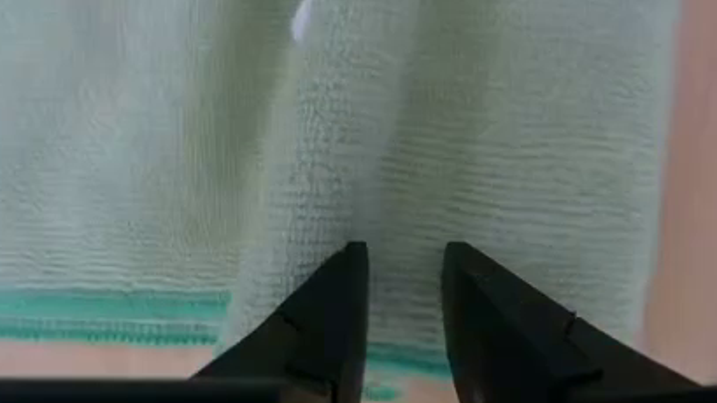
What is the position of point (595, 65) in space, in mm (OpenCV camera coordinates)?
(50, -29, 118)

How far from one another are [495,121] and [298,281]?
0.169ft

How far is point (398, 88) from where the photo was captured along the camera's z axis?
0.117m

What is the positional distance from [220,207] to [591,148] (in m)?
0.081

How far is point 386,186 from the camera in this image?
0.381 ft

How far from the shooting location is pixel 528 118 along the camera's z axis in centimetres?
11.7

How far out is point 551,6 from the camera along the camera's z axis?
0.118 meters

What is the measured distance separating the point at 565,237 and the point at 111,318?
0.103 metres

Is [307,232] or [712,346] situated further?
[712,346]

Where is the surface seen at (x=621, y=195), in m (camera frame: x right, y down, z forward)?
(0.054, -0.001, 0.117)

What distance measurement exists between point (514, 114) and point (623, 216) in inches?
1.21

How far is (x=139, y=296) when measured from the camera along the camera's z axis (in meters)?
0.130

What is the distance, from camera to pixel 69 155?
12.9 centimetres

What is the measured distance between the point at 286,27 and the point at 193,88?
25mm

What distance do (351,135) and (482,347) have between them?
0.051 meters

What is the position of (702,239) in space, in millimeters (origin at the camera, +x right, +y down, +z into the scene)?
(81, 9, 134)

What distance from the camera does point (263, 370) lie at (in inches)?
2.43

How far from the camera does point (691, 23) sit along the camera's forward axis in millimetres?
131

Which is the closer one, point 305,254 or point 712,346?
point 305,254

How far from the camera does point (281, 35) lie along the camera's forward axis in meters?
0.126
